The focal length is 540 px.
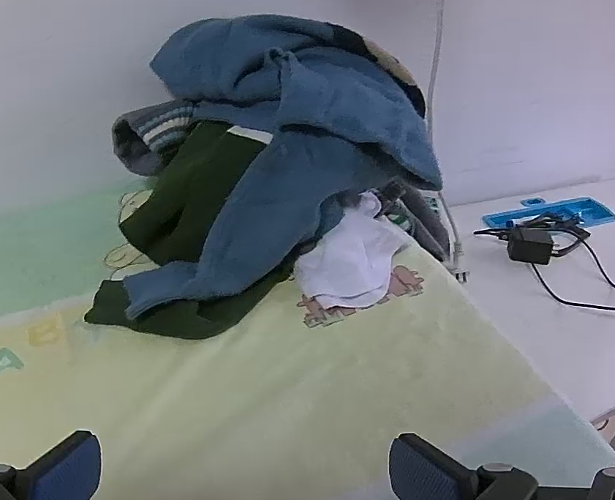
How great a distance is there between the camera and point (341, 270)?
50.0cm

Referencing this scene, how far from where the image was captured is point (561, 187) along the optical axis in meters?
1.062

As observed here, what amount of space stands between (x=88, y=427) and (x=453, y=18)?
758 mm

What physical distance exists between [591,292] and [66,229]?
2.373ft

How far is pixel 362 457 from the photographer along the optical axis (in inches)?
13.79

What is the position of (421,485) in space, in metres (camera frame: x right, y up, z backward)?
(0.027, -0.052, -0.113)

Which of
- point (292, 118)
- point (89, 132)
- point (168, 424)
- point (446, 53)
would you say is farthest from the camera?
point (446, 53)

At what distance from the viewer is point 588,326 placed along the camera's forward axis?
66.2cm

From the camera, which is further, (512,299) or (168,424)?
(512,299)

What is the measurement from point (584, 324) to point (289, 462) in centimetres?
50.5

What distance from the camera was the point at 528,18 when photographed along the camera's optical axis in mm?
837

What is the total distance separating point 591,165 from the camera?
108.3 cm

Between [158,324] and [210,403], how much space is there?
0.338 ft

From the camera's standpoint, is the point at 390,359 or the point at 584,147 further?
the point at 584,147

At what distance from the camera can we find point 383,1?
0.727 m

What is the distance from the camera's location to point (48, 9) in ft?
1.822

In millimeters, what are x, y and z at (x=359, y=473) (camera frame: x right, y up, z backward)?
(37, -146, -339)

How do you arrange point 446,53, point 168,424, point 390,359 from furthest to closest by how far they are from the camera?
1. point 446,53
2. point 390,359
3. point 168,424

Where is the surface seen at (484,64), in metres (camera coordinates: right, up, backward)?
(0.300, 0.314, -0.845)

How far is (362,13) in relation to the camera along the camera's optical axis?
725 mm

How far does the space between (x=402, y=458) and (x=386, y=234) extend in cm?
42.0

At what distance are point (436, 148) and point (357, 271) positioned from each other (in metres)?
0.468

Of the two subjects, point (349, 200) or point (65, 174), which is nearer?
point (349, 200)
